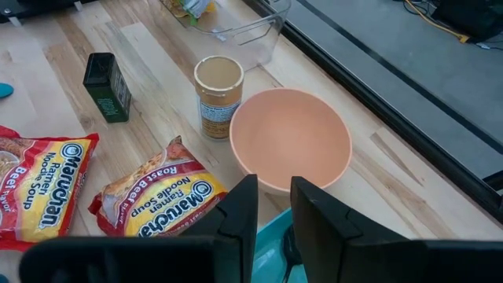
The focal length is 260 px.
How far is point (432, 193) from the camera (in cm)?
37.2
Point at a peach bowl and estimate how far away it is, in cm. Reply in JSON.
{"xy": [291, 138], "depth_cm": 37.2}
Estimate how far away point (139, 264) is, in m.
0.035
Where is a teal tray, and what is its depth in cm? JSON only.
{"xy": [269, 262], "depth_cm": 29.2}
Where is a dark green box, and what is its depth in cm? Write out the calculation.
Pixel: (105, 86)
Endpoints: (91, 53), (121, 121)
Size in pixels = √((121 - 91)² + (121 - 53)²) = 74 px
Actual size ≈ 9.5 cm
Distance from the camera = focal length × actual size / size in pixels = 260 × 9.5 / 74 = 33.4 cm
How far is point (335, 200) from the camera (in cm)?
7.9
